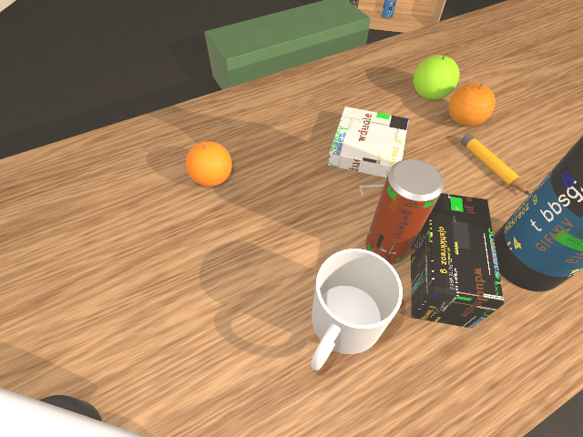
(1) What is the depth value of the box seen at (368, 141)? Answer in m. Leave out the unit.
Solution: 0.523
(2) Please determine whether the spot at (286, 177) is closer to the camera than the spot at (455, 379). True or false?
Solution: false
(3) Less than 0.3 m between the lens and the marker seen at (494, 163)? True or false?
Solution: false
